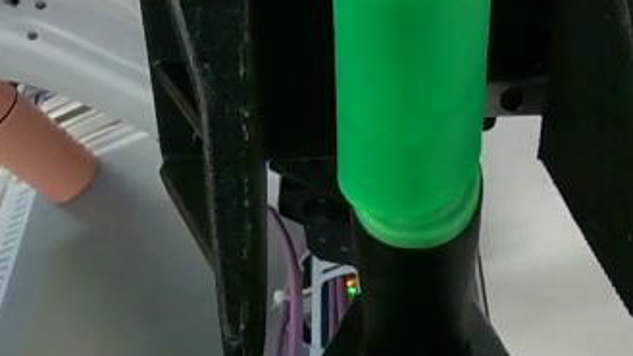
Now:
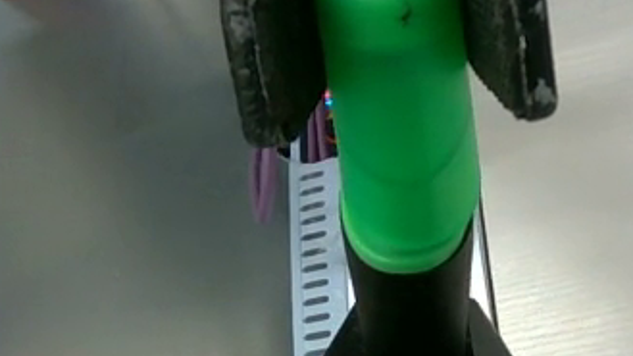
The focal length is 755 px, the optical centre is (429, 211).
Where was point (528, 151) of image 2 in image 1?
[544, 330]
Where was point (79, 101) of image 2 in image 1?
[115, 295]
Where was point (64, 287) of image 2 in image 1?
out of view
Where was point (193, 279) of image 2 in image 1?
out of view
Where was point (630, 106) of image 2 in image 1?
out of view
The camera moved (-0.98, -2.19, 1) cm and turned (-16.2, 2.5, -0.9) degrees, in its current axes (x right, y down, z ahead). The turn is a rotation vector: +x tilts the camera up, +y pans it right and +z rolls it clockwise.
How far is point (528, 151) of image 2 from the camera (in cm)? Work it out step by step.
In image 1: (544, 330)
Lens distortion: small
With the camera's turn undone = (544, 330) rotated by (16.2, -2.5, 0.9) degrees = (510, 116)
Parallax in y = 116 − 151 = -35 px
Pixels from centre = 116 − 211 = -95 px
Depth = (focal length × move down − pixels from centre × move ahead) ÷ parallax = (755 × (-2.19) − (-95) × 1) ÷ (-35) = (-1653.45 − (-95)) ÷ (-35) = -1558.45 ÷ (-35) = 44.5 cm
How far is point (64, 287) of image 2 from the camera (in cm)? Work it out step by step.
In image 1: out of view, so can't triangulate
Estimated depth ≈ 54.8 cm
